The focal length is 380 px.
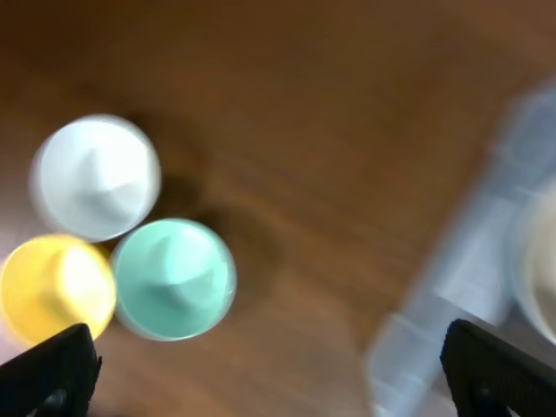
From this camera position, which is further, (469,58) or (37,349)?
(469,58)

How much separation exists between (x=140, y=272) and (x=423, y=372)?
32.9 centimetres

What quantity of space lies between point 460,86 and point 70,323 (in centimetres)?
50.0

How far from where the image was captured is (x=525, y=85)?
1.317 feet

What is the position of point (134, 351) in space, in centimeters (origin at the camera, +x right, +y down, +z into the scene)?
(-16.1, 16.1, 41.8)

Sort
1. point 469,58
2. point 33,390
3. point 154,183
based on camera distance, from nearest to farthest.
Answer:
point 33,390 < point 154,183 < point 469,58

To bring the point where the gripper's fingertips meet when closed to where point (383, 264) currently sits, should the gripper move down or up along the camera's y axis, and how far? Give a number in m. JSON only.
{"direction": "down", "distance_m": 0.027}

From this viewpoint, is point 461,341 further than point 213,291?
No

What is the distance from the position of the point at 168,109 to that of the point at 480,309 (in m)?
0.404

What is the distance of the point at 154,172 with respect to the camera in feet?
1.212

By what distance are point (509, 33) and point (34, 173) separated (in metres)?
0.539

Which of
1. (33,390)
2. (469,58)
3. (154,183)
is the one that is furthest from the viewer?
(469,58)

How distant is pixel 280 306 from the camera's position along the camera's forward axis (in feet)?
1.359

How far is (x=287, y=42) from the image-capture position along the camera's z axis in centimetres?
40.5

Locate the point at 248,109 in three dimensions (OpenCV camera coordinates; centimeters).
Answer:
(-3.2, -10.7, 40.8)

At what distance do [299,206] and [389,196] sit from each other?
9.8cm

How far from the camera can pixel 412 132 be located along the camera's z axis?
1.329 feet

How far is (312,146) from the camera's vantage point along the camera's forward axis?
1.337 feet

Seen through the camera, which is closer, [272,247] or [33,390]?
[33,390]

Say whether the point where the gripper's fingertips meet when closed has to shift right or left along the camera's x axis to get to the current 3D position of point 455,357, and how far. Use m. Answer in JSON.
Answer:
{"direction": "right", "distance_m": 0.045}

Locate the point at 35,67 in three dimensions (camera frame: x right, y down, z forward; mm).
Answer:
(-268, -155, 409)

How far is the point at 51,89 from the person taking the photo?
0.410 meters

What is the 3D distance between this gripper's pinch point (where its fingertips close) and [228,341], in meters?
0.344

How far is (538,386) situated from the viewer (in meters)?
0.064

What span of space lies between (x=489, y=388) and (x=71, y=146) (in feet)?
1.342

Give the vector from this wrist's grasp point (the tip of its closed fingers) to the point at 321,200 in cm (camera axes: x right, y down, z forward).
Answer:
(4.9, -4.2, 31.4)

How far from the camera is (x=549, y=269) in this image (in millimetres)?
404
